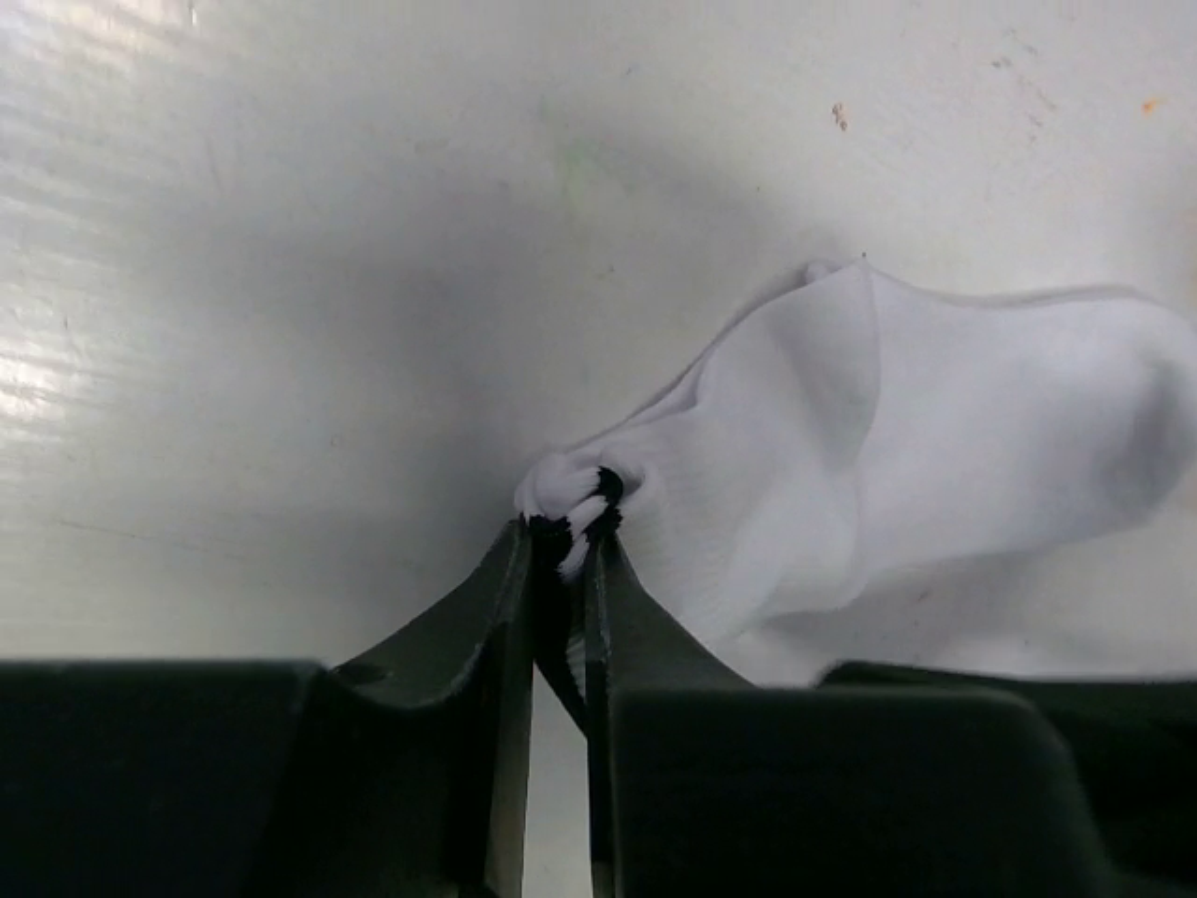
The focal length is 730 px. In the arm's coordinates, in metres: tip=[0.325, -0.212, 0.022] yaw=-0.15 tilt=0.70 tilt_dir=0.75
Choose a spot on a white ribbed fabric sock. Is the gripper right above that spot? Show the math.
White ribbed fabric sock: pixel (874, 425)
Going straight down, the gripper lands at: (566, 540)
Gap right in the picture ~ 0.095 m
Gap up in the picture ~ 0.009 m
Picture right, in the arm's axes = (cos(yaw), sin(yaw)) = (cos(-0.15), sin(-0.15)) = (0.989, -0.149)
Picture up, in the arm's axes = (-sin(yaw), cos(yaw)) = (0.149, 0.989)
Move = gap right * picture right + gap up * picture up = 0.095 * (0.989, -0.149) + 0.009 * (0.149, 0.989) = (0.095, -0.005) m
Goal = tip + move = (0.325, -0.212) + (0.095, -0.005) = (0.420, -0.217) m
Length of the move = sqrt(0.095**2 + (-0.005)**2) = 0.095 m
Lined up (within 0.02 m)? 0.095 >= 0.02, so no
